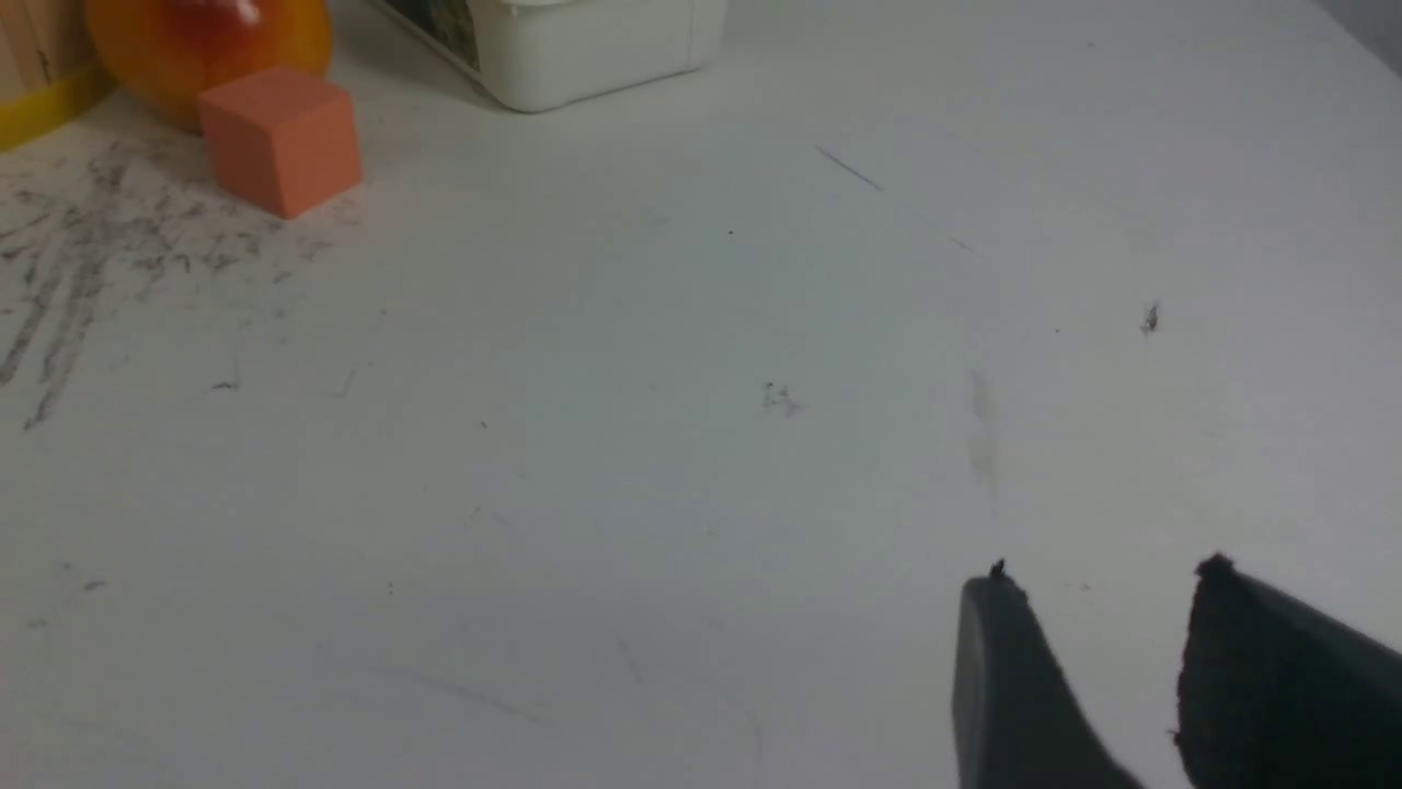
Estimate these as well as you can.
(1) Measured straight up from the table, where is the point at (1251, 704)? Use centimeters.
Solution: about 11.8 centimeters
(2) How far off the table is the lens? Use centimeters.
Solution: about 20.8 centimeters
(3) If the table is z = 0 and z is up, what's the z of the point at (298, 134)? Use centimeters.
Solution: about 2.8 centimeters
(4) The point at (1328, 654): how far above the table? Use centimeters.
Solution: about 13.1 centimeters
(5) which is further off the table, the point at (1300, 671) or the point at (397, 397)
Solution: the point at (1300, 671)
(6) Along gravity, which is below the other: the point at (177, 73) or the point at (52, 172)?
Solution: the point at (52, 172)
